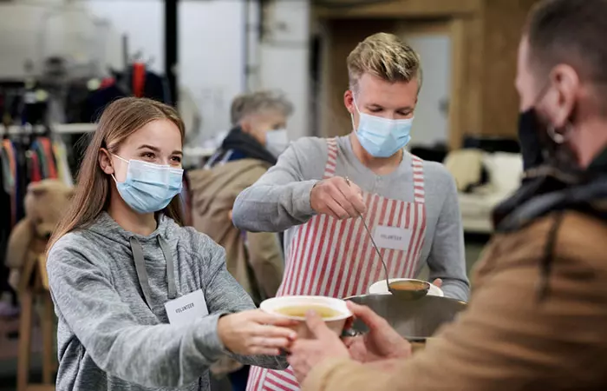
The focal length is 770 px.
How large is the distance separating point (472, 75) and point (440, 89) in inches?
17.3

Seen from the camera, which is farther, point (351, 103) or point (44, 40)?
point (44, 40)

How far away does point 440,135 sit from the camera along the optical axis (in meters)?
10.2

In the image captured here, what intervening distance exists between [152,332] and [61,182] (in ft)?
11.0

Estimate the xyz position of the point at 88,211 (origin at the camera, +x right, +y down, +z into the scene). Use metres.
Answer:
(-0.43, 0.03, 1.54)

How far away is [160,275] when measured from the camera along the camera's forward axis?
1532mm

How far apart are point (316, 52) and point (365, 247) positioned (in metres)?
8.24

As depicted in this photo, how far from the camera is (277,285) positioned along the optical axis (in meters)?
2.56

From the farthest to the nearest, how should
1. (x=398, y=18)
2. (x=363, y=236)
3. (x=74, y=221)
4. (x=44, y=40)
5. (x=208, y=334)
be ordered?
(x=398, y=18) > (x=44, y=40) > (x=363, y=236) > (x=74, y=221) > (x=208, y=334)

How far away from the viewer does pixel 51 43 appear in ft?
28.1

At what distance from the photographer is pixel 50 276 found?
4.65 feet

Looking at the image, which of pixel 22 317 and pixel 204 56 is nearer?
pixel 22 317

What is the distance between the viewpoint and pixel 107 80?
19.2ft

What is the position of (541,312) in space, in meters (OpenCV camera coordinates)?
(0.27, 0.13, 0.89)

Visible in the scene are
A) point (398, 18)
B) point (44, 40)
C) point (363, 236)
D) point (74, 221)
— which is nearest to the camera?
point (74, 221)

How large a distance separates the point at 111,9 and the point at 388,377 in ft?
27.7

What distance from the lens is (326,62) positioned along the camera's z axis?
32.0 ft

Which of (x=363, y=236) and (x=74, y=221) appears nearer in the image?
(x=74, y=221)

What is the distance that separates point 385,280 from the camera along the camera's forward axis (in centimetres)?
168

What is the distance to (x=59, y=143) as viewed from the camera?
16.0ft

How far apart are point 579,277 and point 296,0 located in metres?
9.19

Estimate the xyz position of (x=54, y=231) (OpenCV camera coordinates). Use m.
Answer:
(-0.53, 0.08, 1.62)

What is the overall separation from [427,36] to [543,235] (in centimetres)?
950
